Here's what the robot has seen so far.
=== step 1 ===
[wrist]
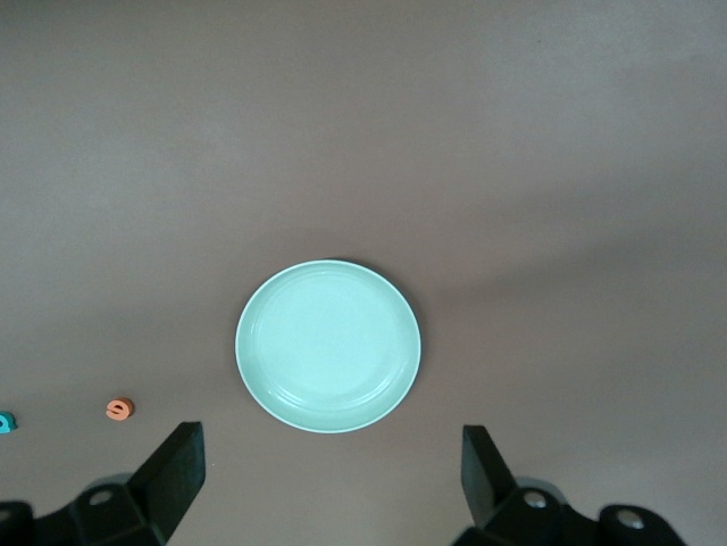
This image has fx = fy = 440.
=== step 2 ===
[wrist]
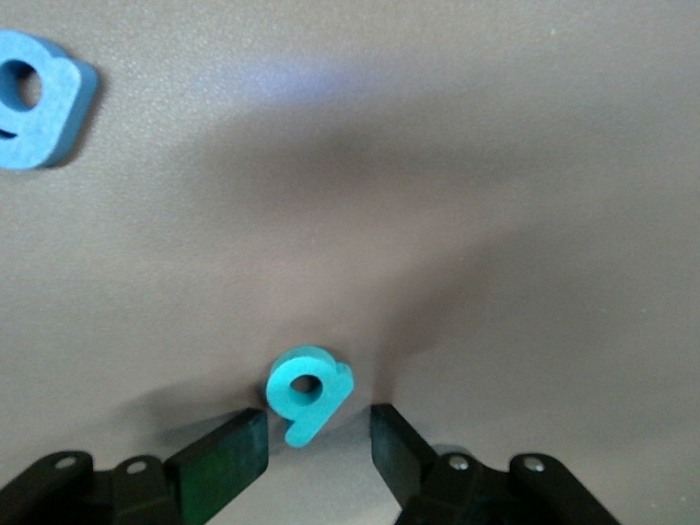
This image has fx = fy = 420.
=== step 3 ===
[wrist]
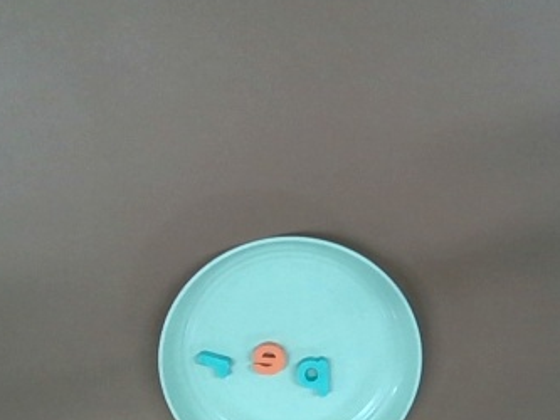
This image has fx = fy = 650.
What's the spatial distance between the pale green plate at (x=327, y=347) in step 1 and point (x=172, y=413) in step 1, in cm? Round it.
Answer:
20 centimetres
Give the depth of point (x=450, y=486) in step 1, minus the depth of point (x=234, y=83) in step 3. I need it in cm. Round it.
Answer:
7 centimetres
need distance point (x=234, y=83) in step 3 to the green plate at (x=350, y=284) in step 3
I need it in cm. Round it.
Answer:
17 centimetres
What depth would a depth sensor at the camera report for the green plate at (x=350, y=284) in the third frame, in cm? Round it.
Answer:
49 centimetres
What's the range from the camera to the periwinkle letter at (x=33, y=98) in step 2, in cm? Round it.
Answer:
11 centimetres
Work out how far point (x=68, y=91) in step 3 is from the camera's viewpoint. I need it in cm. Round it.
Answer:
47 centimetres
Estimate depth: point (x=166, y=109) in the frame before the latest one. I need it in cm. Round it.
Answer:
11 centimetres
